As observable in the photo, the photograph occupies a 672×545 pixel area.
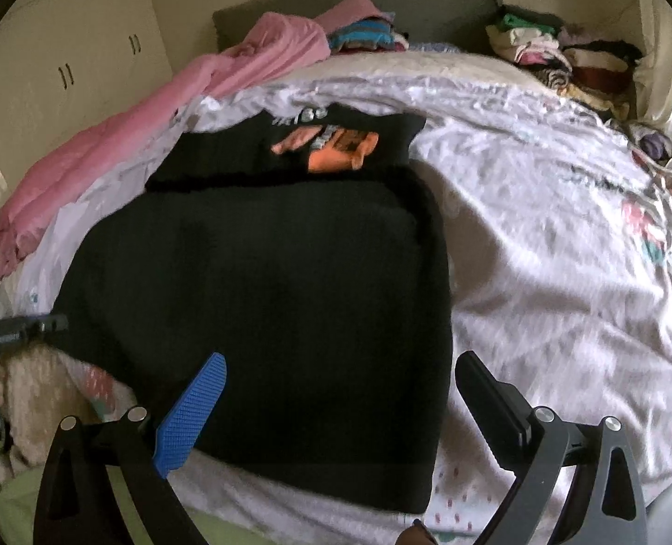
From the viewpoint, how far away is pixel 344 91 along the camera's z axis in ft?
1.827

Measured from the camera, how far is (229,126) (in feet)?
1.430

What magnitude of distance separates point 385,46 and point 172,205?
1.639 m

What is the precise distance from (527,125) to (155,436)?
0.581m

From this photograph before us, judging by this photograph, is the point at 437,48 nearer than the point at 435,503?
No

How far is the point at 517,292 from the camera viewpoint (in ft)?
0.481

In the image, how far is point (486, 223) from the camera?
0.178 m

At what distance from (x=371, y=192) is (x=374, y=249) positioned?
0.081 meters

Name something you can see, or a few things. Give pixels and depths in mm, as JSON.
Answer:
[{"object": "black cloth", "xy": [269, 305], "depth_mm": 177}]

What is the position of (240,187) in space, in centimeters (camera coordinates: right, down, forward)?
(-10.6, -9.4, 29.4)

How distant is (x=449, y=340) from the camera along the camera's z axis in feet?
0.472

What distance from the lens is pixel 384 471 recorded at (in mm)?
116

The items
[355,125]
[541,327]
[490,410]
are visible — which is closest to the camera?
[490,410]

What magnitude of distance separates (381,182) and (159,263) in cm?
22.0

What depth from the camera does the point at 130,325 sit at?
18.5cm

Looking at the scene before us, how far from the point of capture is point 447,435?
4.86 inches

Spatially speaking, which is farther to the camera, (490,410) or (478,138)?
(478,138)

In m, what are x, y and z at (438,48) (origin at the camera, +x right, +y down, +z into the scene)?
(0.633, -1.410, 1.291)
